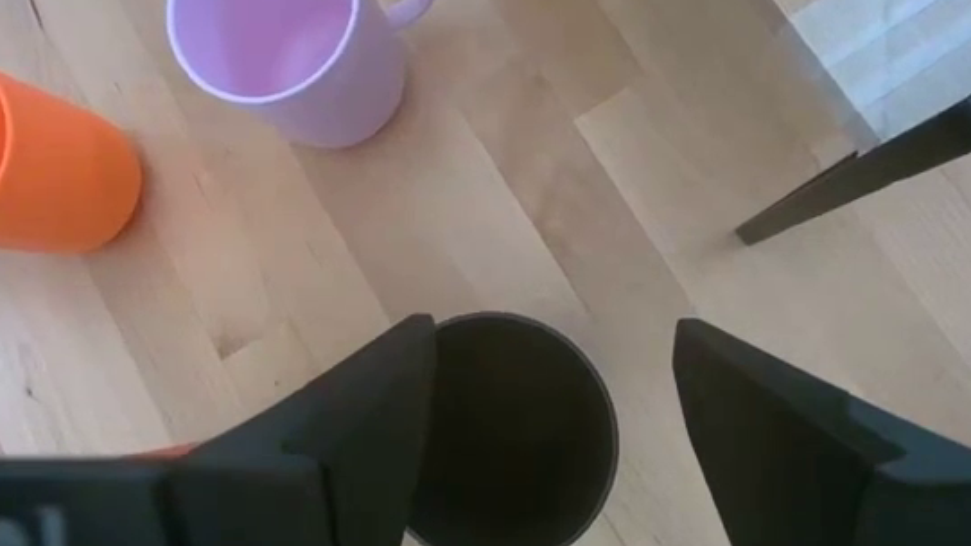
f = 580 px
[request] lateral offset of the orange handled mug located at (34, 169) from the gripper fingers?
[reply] Estimate: 8.8 in left.
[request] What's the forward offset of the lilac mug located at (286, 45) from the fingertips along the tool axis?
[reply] Looks like 9.6 in.
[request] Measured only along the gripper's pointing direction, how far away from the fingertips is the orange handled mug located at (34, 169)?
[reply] 6.4 in forward.
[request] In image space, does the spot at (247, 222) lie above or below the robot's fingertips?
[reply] In the image, the spot at (247, 222) is above the robot's fingertips.
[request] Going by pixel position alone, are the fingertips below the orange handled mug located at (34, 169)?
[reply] Yes.
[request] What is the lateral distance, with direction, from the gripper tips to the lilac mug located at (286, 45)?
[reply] Approximately 5.1 in left.
